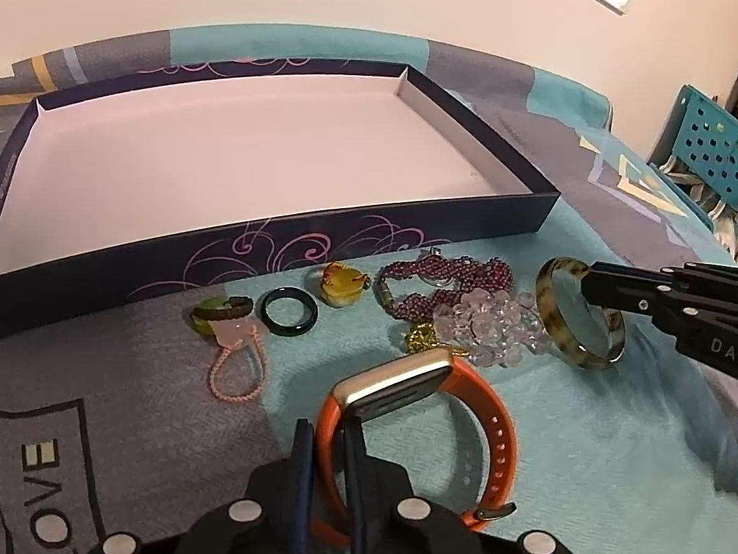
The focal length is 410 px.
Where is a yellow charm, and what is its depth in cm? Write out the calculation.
Pixel: (340, 286)
Edges: (318, 275), (361, 296)
Span in the image = sqrt((361 - 318)^2 + (296 - 275)^2) = 48 px
True span: about 1.9 cm
Depth = focal length * true span / span in the image = 410 * 1.9 / 48 = 16.2 cm
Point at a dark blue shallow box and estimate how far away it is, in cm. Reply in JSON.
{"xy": [254, 245], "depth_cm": 15.1}
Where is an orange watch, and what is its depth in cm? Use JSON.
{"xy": [487, 417], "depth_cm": 13.4}
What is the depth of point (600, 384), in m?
0.16
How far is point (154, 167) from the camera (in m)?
0.20
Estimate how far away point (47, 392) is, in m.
0.12
